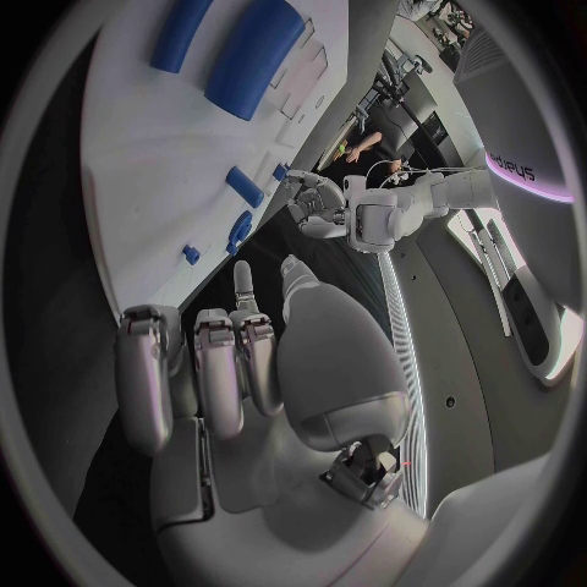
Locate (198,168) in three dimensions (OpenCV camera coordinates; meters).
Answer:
(-0.065, -0.072, 0.096)

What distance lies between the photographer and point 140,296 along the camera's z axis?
107mm

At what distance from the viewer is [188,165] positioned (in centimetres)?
8.6

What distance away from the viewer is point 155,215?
84mm

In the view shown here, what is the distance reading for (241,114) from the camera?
71mm

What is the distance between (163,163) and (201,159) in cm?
3.2

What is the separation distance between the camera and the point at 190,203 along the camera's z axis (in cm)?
11.1

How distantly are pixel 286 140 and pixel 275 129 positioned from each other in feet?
0.129

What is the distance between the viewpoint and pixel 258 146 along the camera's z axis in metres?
0.173

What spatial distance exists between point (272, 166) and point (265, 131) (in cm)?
7.8

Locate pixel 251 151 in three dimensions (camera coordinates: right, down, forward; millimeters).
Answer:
(-38, -117, 144)

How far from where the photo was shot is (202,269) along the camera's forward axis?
0.256 metres

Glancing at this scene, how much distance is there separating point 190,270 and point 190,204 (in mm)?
121

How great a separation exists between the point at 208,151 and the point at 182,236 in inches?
2.56

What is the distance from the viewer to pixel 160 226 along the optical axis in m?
0.094

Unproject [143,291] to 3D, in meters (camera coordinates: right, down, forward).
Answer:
(-0.124, -0.001, 0.110)

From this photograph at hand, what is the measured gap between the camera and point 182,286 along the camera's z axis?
215 mm

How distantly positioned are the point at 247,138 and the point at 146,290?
154 millimetres
